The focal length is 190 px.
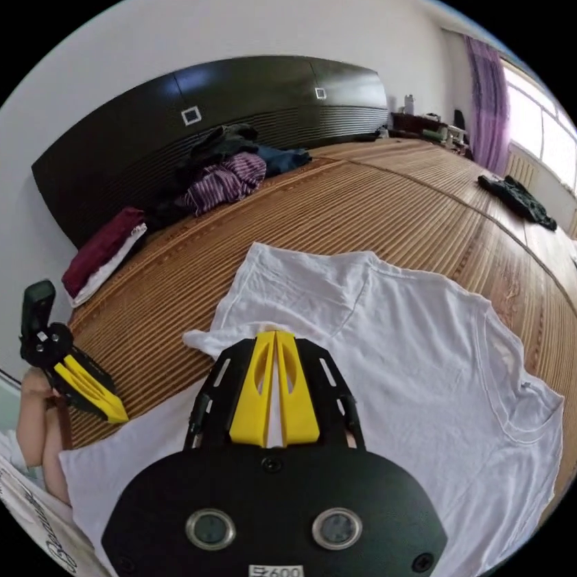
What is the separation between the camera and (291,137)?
3.317 ft

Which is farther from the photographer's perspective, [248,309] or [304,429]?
[248,309]

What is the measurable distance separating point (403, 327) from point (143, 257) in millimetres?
672

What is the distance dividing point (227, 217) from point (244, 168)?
0.773 ft

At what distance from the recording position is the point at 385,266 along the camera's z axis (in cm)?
29.7

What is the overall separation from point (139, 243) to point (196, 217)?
22.6 centimetres

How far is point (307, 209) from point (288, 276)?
0.23m

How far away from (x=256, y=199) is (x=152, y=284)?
37.6 cm

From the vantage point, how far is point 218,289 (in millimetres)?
337

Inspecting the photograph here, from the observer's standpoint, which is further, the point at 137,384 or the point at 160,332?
the point at 160,332

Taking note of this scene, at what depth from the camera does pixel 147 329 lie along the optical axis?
1.003 ft

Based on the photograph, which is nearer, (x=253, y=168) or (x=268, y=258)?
(x=268, y=258)

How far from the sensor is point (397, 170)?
1.952 ft

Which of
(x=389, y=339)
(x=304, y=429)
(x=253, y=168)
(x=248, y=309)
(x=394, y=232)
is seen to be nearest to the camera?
(x=304, y=429)

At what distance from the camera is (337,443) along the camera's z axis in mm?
50

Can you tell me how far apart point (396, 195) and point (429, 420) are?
0.53 metres

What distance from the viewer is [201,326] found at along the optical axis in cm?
29.2

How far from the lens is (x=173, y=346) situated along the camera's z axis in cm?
27.4

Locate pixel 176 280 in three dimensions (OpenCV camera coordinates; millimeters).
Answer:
(-244, -22, 380)

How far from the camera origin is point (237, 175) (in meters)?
0.58

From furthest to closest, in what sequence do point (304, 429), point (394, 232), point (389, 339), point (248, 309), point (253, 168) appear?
1. point (253, 168)
2. point (394, 232)
3. point (248, 309)
4. point (389, 339)
5. point (304, 429)

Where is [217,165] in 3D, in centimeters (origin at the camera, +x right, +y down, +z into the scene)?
(-23.9, -43.6, 57.6)

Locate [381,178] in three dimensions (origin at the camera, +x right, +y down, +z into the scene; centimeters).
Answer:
(31.1, -36.9, 55.0)
